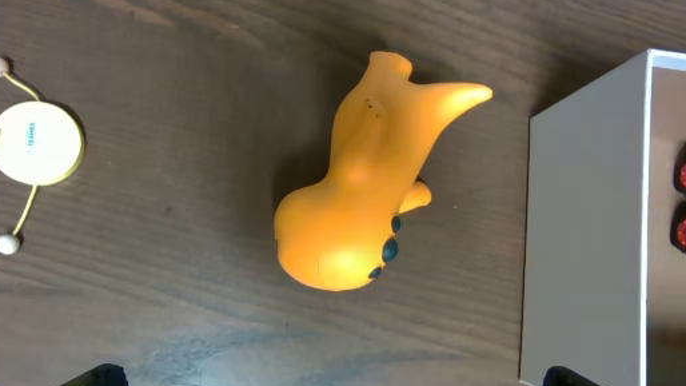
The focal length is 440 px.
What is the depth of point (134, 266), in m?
0.268
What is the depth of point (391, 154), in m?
0.229
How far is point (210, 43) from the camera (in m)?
0.285
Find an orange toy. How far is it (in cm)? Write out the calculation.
Location: (338, 222)
Edges: (305, 283), (427, 84)
Span in the image = sqrt((427 - 305)^2 + (283 - 84)^2) = 233 px
Physical span: about 12.9 cm
Distance = focal length * physical span / span in the image = 440 * 12.9 / 233 = 24.4 cm
